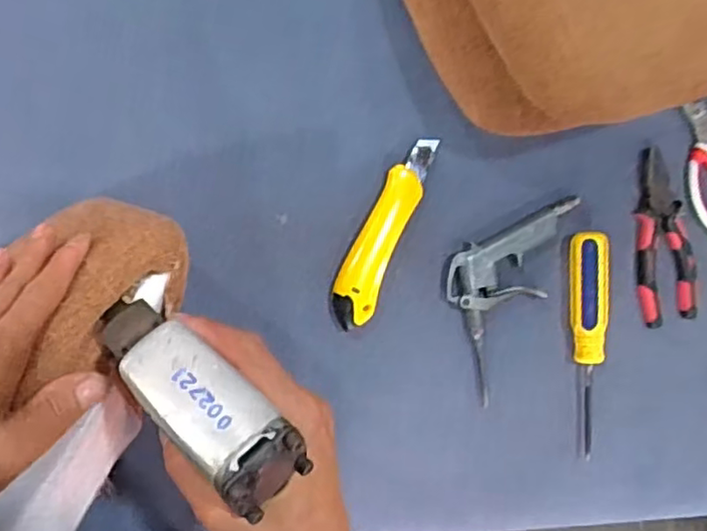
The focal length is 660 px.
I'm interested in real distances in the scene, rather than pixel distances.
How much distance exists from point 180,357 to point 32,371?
0.280ft

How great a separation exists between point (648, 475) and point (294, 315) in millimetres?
382

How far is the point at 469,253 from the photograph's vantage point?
0.58m

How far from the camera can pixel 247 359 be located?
31.7 cm

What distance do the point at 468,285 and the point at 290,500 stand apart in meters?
0.32

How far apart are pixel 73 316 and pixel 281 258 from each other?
0.23 m

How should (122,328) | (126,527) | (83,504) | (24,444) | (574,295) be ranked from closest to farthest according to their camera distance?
(24,444) → (122,328) → (83,504) → (126,527) → (574,295)

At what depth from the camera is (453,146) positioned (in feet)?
1.90

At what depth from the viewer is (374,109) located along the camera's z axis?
0.56 m

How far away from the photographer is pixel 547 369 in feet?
2.03

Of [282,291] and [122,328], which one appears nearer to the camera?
[122,328]

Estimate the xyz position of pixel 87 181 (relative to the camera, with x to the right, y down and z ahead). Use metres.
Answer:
(-0.210, -0.066, 0.501)

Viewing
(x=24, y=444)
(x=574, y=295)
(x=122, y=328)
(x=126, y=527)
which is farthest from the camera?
(x=574, y=295)

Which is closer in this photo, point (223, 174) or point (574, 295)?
point (223, 174)

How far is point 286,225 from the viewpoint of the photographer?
54.3cm

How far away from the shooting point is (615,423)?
636 millimetres

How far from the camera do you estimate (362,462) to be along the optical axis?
0.58 m

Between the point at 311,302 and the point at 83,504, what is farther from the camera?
the point at 311,302

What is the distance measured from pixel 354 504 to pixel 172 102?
0.38 metres

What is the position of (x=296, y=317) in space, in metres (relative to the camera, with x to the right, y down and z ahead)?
(-0.049, 0.044, 0.544)

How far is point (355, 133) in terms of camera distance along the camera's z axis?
1.828 ft

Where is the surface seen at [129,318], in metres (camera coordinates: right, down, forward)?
(-0.116, 0.027, 0.329)

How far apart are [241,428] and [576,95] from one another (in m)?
0.33
